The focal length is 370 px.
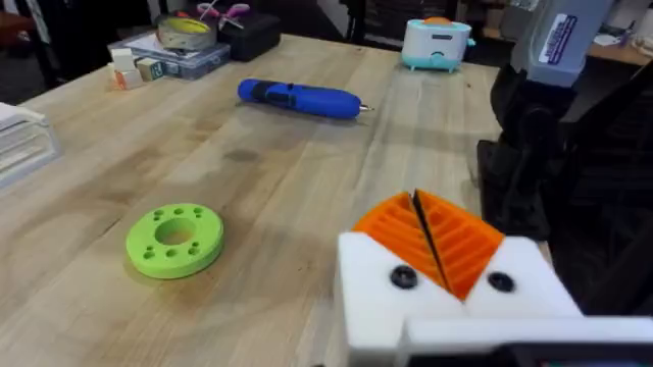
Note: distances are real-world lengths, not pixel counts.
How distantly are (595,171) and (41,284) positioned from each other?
147.0 centimetres

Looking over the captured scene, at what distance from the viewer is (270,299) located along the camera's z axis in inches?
12.96

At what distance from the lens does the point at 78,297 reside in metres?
0.318

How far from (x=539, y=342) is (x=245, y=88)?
59.0 cm

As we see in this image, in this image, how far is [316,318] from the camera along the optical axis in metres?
0.318

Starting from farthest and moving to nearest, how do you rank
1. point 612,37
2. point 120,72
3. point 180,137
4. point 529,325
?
point 612,37 > point 120,72 > point 180,137 > point 529,325

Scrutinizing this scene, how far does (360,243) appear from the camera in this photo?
5.18 inches

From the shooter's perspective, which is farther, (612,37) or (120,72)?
(612,37)

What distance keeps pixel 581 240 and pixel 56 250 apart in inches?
67.23

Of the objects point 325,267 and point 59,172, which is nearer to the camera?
point 325,267

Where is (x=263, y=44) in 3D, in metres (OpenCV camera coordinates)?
(-0.133, -0.317, 0.824)

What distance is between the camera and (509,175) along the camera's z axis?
45.0 cm

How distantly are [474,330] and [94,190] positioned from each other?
0.456 m

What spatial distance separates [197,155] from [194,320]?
25.4 centimetres

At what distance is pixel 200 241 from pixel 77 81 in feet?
1.647

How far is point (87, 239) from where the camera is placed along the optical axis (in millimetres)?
370

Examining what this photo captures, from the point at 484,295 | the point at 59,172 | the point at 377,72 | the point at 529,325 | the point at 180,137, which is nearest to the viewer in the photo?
the point at 529,325

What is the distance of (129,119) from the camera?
56.2cm

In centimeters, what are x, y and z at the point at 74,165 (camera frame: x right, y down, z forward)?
(-31.1, -2.7, 46.4)

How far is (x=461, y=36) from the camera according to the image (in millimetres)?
758

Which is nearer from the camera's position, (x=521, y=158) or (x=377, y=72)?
(x=521, y=158)

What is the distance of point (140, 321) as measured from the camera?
304mm

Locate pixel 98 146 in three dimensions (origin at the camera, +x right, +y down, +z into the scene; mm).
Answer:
(-303, -55, 500)
